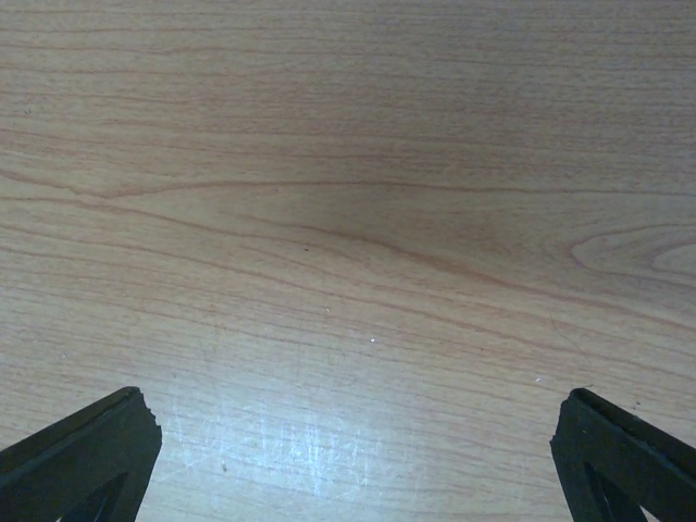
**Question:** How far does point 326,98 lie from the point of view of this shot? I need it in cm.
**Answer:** 15 cm

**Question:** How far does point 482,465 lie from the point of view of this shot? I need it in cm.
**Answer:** 15 cm

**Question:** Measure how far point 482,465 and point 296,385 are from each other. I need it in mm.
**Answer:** 73 mm

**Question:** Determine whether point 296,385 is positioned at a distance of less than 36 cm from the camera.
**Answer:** yes

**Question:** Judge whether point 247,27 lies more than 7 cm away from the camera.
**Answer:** yes

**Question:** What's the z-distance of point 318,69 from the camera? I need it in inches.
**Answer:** 6 in

